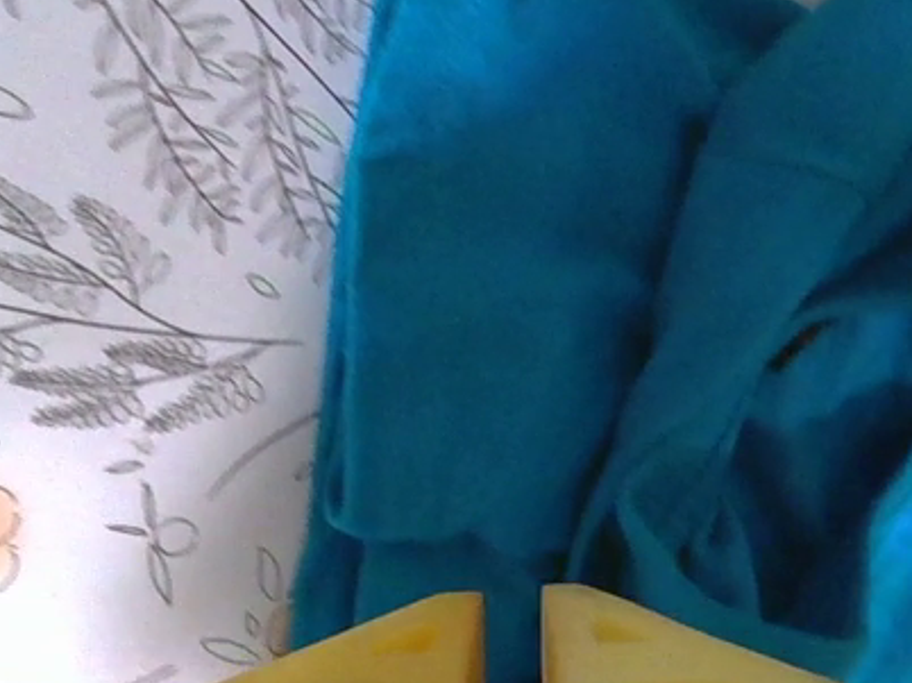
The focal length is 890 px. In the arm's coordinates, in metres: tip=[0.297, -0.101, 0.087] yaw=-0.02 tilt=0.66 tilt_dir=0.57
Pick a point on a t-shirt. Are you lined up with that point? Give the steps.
T-shirt: pixel (513, 218)
Going straight down, the gripper lands at: (287, 472)
Gap right in the image ≈ 0.038 m
Gap up in the image ≈ 0.044 m
Image right, in the arm's axes = (cos(yaw), sin(yaw)) = (cos(-0.02), sin(-0.02)) = (1.000, -0.020)
Image up, in the arm's axes = (-sin(yaw), cos(yaw)) = (0.020, 1.000)
Move = gap right * image right + gap up * image up = 0.038 * (1.000, -0.020) + 0.044 * (0.020, 1.000) = (0.039, 0.043) m
Target = tip + move = (0.297, -0.101) + (0.039, 0.043) = (0.336, -0.058) m
Distance to move = sqrt(0.039^2 + 0.043^2) = 0.058 m
Lined up (within 0.02 m)? 0.058 >= 0.02, so no
